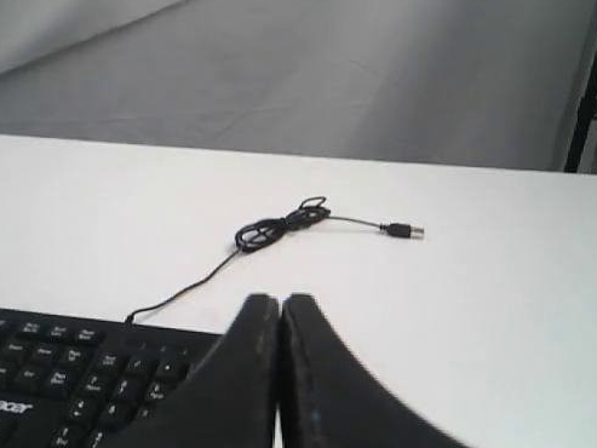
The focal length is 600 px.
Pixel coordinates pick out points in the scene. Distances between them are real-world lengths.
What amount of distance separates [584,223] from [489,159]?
0.614 metres

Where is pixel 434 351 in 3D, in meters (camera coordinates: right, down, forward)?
(0.094, 0.089, 0.427)

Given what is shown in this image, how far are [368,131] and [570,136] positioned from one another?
0.365 meters

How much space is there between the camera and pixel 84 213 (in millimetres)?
568

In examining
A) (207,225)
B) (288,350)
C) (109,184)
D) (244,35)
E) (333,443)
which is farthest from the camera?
(244,35)

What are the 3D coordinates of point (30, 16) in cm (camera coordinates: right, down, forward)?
(-49.3, -38.3, 107.4)

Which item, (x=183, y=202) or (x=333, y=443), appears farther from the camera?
(x=183, y=202)

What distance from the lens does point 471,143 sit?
3.848 ft

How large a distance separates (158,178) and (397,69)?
62.7 cm

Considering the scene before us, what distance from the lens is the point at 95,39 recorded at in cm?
109.8

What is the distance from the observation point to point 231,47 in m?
1.102

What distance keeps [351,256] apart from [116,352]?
0.230 metres

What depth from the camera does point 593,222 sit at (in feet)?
1.971

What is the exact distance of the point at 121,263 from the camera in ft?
1.640

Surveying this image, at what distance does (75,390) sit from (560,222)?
46.9 centimetres

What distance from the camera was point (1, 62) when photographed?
1.121 meters

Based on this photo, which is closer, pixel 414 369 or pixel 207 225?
pixel 414 369

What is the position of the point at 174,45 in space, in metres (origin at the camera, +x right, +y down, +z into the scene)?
(-0.232, -0.335, 1.101)

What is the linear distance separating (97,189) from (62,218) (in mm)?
63

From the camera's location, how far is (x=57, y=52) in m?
1.113

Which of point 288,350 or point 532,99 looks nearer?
point 288,350

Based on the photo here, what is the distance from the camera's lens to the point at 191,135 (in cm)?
119.5

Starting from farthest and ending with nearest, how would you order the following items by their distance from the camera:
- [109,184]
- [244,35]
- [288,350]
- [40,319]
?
[244,35]
[109,184]
[40,319]
[288,350]
